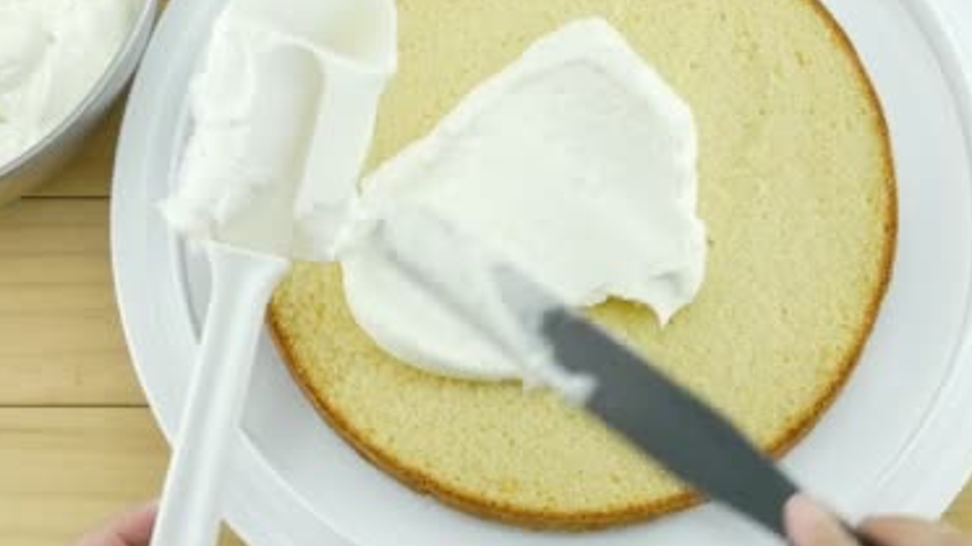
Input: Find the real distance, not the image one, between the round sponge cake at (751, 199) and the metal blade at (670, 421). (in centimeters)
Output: 12.7 centimeters.
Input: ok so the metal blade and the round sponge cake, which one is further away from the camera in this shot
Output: The round sponge cake.
